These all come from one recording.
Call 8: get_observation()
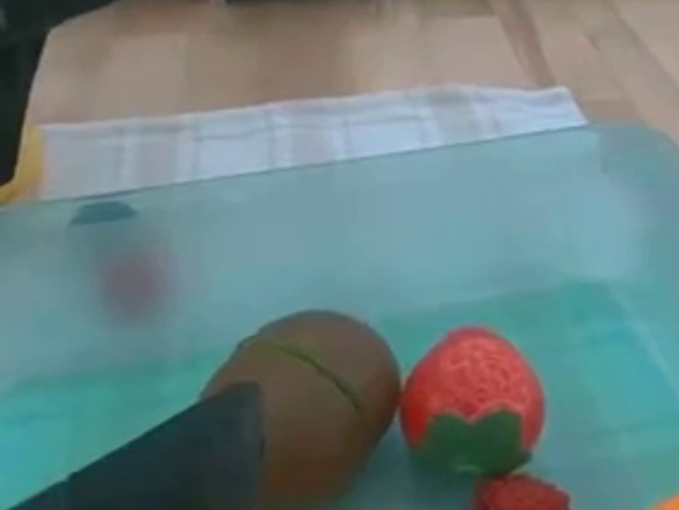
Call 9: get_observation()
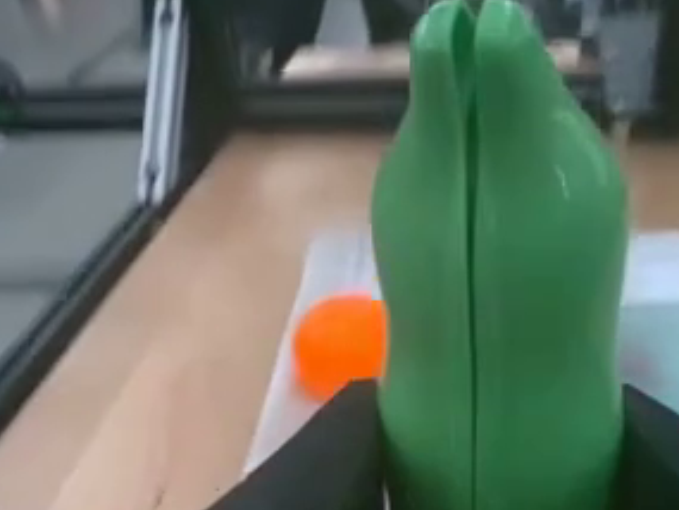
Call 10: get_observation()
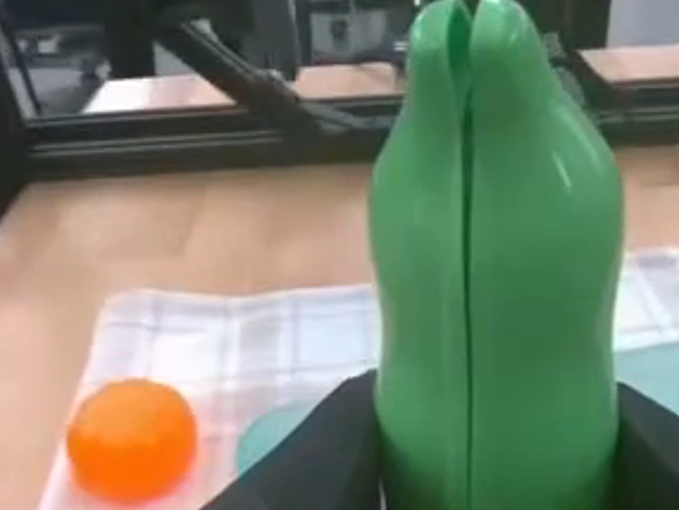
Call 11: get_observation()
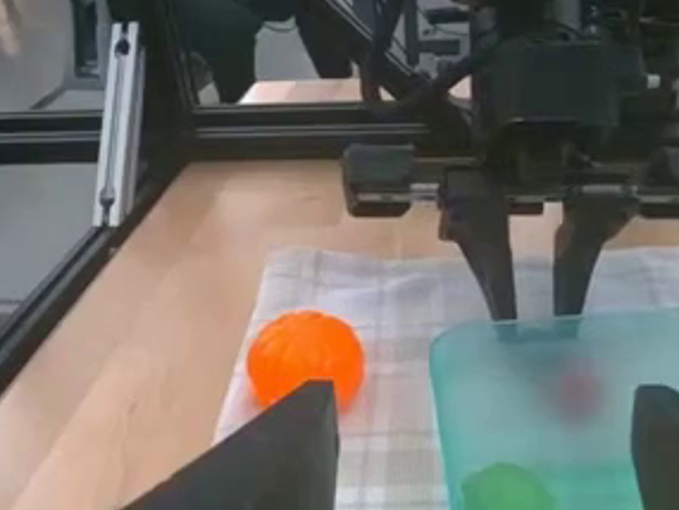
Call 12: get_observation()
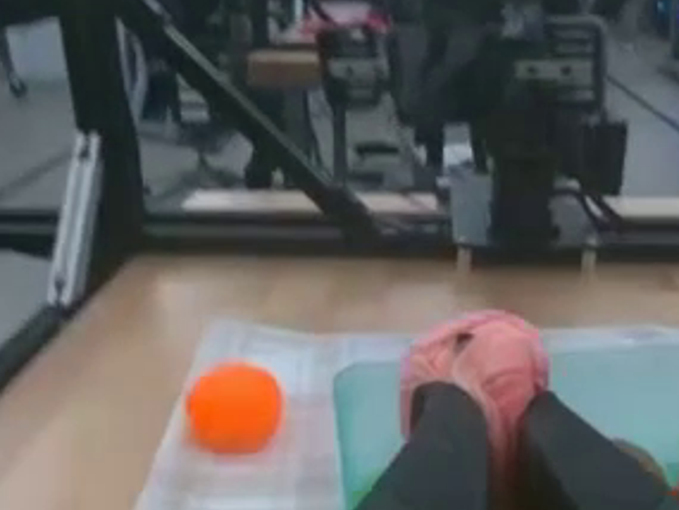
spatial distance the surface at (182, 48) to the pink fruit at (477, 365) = 23in
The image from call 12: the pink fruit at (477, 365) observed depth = 4in
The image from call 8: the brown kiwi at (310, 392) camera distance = 8in
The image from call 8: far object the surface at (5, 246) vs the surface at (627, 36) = the surface at (627, 36)
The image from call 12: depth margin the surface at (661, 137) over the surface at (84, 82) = 144in
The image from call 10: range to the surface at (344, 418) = 4in
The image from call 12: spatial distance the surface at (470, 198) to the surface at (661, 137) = 158in
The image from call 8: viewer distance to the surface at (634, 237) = 11in
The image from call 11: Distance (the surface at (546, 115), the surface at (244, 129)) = 14in
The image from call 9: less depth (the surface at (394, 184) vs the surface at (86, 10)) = the surface at (394, 184)
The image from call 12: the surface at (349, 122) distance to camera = 21in
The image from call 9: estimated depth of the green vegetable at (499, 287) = 3in
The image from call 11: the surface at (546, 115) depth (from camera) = 12in
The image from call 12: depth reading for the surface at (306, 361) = 20in
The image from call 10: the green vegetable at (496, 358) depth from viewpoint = 3in
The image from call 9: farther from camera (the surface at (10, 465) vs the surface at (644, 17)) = the surface at (644, 17)
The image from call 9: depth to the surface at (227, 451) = 13in
